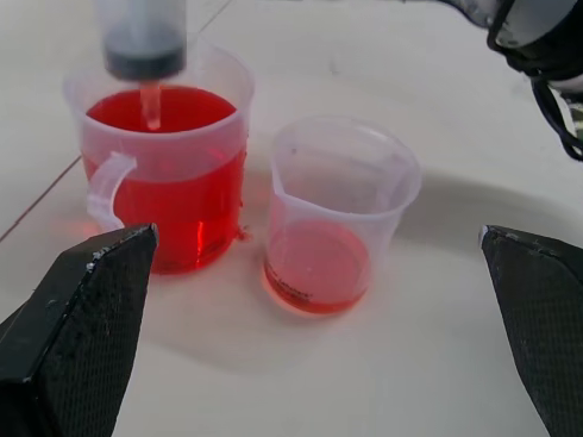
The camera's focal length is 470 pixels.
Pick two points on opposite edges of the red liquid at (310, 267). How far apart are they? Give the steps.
Actual size ≈ 5.8 cm
Edges: (264, 267), (369, 267)
Size in the image = 369 − 264 = 105 px
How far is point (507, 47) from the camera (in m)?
0.264
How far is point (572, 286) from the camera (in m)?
0.071
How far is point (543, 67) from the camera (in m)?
0.267
